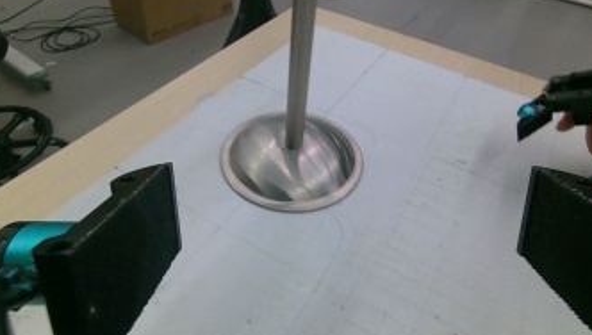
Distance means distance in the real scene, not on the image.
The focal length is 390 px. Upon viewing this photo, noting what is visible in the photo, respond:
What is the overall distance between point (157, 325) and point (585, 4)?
322.9 centimetres

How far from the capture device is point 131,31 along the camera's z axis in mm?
1809

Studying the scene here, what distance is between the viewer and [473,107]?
1.618ft

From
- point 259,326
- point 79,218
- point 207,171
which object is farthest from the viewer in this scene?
point 207,171

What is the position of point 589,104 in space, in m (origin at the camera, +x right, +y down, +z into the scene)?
(0.271, -0.058, 0.344)

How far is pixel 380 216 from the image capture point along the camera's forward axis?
0.36 m

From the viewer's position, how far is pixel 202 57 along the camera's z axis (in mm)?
1716

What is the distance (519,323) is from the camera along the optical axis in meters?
0.29

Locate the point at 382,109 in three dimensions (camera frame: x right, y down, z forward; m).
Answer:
(0.108, -0.072, 0.477)

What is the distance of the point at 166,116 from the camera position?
0.47 metres

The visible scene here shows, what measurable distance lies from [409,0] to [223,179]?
7.675 ft

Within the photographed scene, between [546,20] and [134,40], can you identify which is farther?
[546,20]

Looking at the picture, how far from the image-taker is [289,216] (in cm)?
35.5

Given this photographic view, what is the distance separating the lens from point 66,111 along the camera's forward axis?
4.609 feet

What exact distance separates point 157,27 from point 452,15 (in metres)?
1.64

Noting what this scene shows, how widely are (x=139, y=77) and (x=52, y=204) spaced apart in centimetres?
133.7

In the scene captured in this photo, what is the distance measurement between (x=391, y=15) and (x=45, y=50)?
67.95 inches

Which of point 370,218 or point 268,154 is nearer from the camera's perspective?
point 370,218

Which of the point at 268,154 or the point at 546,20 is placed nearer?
the point at 268,154

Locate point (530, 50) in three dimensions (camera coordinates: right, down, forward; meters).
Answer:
(1.231, -0.614, 1.966)

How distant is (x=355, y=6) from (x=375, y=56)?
72.85 inches

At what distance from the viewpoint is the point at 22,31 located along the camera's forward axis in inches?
69.92

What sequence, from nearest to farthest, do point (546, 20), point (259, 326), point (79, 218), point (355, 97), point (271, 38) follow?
point (259, 326) → point (79, 218) → point (355, 97) → point (271, 38) → point (546, 20)
